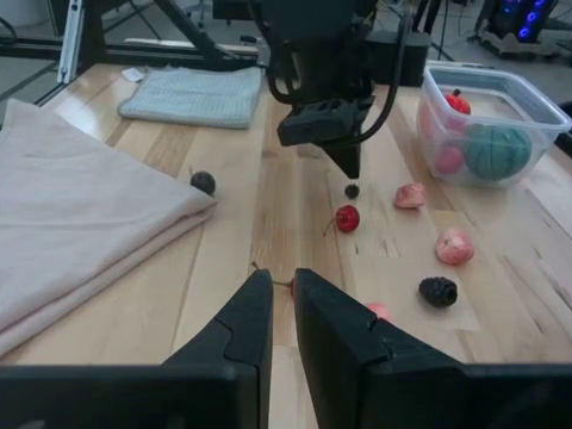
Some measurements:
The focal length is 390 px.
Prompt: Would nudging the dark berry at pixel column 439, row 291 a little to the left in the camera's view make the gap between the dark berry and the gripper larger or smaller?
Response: smaller

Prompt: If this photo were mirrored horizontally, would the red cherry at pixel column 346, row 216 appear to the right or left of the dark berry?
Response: right

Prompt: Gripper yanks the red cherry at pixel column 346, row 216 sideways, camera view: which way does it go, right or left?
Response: left

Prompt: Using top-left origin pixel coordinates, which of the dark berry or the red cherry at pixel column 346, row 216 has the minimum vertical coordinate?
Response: the red cherry

